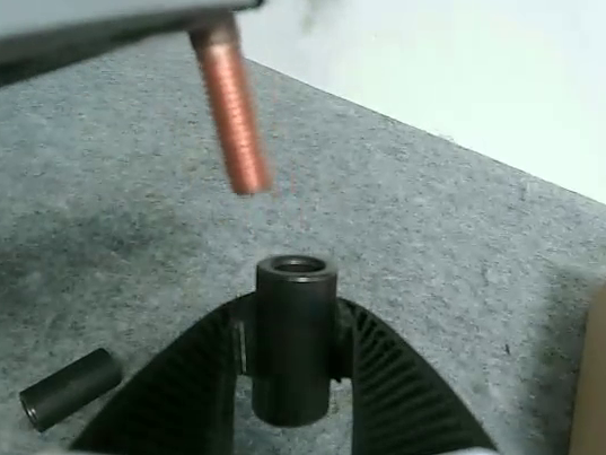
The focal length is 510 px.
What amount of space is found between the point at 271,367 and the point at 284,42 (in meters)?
0.471

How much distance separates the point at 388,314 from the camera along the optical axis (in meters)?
0.282

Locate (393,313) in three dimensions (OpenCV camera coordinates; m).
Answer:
(0.050, 0.048, 0.283)

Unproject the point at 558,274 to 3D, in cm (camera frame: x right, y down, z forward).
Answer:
(16.8, 3.1, 33.1)

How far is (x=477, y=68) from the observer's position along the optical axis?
0.430m

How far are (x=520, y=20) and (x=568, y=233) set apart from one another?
0.171 metres

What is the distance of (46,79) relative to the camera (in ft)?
1.480

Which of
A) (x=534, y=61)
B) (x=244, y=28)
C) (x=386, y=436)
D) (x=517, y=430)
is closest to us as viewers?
(x=386, y=436)

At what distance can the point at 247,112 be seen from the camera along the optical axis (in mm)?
105

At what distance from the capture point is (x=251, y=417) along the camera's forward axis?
223mm

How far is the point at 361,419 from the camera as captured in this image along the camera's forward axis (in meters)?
0.090

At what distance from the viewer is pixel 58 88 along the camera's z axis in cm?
44.2

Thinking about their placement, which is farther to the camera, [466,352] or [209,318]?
[466,352]

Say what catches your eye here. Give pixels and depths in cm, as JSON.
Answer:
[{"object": "loose black sleeve", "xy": [69, 388], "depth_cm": 20.8}]

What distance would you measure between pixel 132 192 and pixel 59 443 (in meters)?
0.173

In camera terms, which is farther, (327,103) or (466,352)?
(327,103)

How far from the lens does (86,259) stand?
0.934ft

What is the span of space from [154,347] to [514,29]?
0.358 meters
